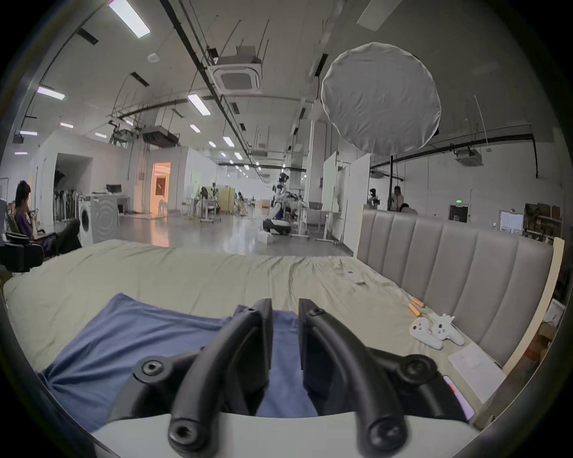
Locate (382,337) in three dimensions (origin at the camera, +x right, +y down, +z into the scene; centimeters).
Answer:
(27.8, 31.5, 37.4)

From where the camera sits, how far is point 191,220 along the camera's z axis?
5.250 meters

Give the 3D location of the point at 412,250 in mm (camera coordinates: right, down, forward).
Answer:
(560, 92, 614)

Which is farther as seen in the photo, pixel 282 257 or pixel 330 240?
pixel 330 240

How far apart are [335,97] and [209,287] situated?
136.3 centimetres

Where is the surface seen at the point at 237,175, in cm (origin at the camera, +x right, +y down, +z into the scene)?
(-219.2, -240.4, 712.7)

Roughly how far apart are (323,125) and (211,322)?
6.898 meters

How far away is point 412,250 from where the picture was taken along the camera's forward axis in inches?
24.35

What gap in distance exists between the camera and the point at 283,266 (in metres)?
0.906

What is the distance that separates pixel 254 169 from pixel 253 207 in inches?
69.51

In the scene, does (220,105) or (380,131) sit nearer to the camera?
(380,131)

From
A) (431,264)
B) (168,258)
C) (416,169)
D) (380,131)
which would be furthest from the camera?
(416,169)

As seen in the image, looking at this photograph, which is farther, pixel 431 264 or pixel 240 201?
pixel 240 201

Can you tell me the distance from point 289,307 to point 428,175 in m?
7.834

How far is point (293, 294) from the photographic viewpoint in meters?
0.626

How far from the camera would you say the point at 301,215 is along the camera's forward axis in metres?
4.764

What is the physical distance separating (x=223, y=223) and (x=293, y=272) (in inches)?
191.74

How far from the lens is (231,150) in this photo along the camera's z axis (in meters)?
7.061

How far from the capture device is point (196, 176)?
22.132ft

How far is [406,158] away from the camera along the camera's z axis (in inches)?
233.48

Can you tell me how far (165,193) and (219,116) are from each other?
3.954m

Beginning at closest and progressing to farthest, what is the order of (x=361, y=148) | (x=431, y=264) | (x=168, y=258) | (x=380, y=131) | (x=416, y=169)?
(x=431, y=264), (x=168, y=258), (x=380, y=131), (x=361, y=148), (x=416, y=169)

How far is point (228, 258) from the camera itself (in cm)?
93.9
